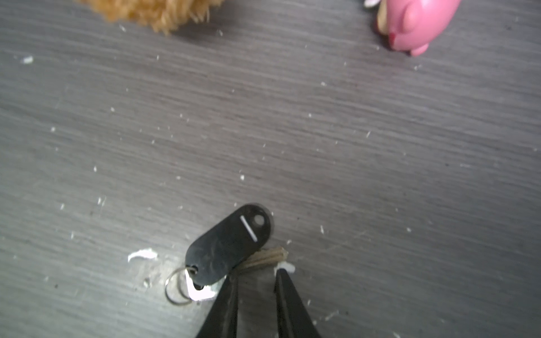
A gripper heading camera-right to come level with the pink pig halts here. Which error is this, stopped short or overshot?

stopped short

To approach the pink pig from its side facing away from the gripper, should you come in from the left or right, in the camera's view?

right

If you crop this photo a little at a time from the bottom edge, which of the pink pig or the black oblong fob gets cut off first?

the black oblong fob

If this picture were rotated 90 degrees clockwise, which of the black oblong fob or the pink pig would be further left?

the black oblong fob

